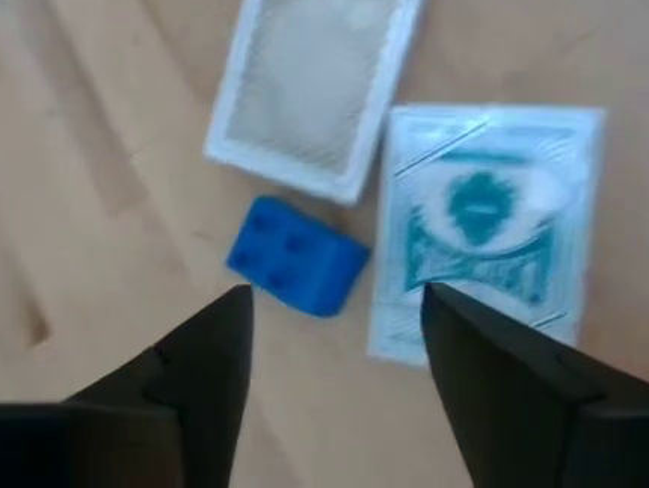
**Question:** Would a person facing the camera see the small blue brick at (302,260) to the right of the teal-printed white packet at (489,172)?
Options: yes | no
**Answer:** yes

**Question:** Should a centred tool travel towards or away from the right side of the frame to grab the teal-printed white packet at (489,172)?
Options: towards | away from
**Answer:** towards

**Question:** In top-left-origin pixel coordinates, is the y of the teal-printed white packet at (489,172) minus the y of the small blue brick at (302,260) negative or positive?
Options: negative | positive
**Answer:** negative

